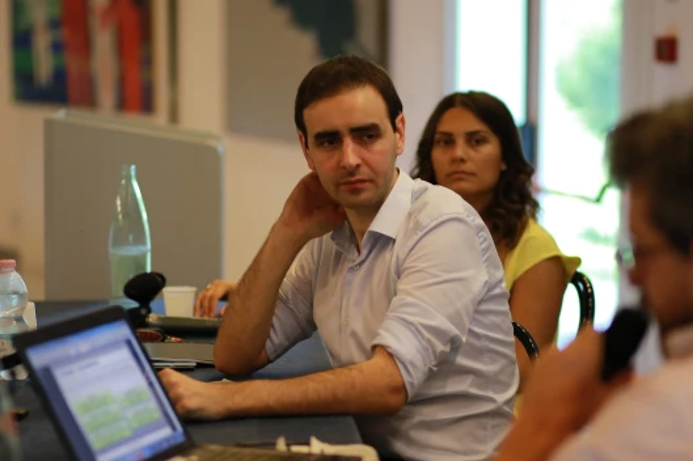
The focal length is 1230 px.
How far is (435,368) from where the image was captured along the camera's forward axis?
220cm

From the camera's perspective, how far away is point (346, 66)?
2367mm

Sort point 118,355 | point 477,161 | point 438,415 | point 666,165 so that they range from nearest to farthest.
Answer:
1. point 666,165
2. point 118,355
3. point 438,415
4. point 477,161

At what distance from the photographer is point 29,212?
30.0 feet

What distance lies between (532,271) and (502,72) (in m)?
2.90

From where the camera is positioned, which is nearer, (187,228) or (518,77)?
(187,228)

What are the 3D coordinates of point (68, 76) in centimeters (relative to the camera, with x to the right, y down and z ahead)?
(-194, -108, 864)

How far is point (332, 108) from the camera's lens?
92.5 inches

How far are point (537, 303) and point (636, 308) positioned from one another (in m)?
1.64

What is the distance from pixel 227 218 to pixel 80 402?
18.5 feet

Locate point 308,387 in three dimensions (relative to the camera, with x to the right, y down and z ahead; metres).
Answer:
(-0.06, 0.26, 2.06)

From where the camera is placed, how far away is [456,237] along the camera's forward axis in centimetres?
223

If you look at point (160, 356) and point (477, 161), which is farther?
point (477, 161)

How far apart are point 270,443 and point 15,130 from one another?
25.4 feet

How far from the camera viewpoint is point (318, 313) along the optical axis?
2434 mm

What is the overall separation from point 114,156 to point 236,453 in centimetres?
206

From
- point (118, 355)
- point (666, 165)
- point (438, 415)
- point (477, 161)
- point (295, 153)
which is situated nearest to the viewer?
point (666, 165)

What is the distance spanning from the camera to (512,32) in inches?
225

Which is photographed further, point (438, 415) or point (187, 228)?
point (187, 228)

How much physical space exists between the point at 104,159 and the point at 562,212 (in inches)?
103

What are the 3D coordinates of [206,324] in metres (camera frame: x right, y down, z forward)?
(-0.33, 0.22, 2.88)

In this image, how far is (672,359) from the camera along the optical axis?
48.0 inches

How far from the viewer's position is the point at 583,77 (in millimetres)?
5447
